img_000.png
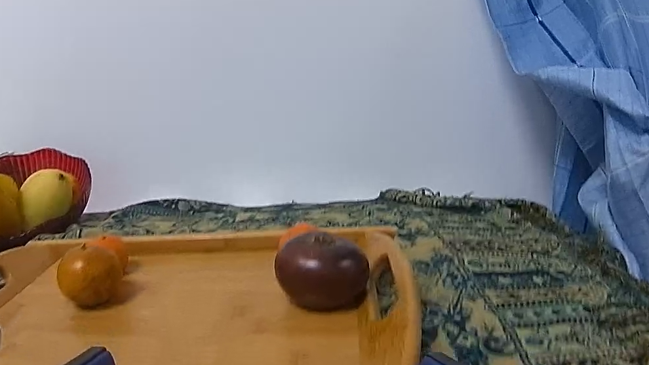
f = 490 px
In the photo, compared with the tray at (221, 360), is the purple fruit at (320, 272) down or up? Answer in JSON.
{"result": "up"}

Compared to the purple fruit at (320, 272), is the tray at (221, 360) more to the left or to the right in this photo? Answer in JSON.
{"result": "left"}

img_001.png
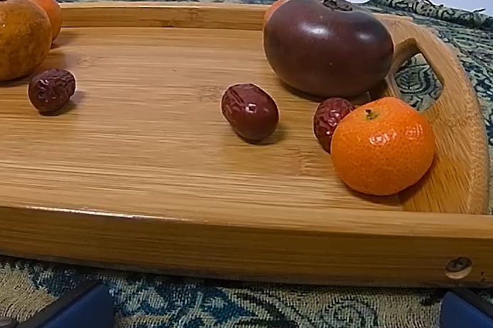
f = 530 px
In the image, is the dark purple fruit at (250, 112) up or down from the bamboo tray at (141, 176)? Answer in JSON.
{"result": "up"}

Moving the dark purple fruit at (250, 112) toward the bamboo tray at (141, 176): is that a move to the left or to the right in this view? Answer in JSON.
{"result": "left"}

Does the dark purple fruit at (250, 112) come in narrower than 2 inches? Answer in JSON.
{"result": true}

